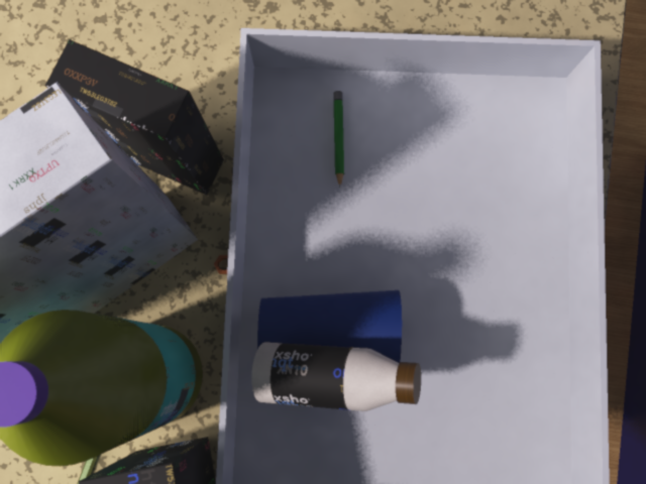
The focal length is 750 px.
Let me know whether the bottle located at x=91, y=384 is farther from the camera than 66 centimetres. Write 1 for yes and 0 for no. Answer: 0
The pen located at x=338, y=135 — depth? No need to be exact. Don't use digits. Answer: sixty-eight centimetres
How far back from the lens is the cup located at x=335, y=321? No need to be exact. Don't use digits. Answer: fifty-nine centimetres
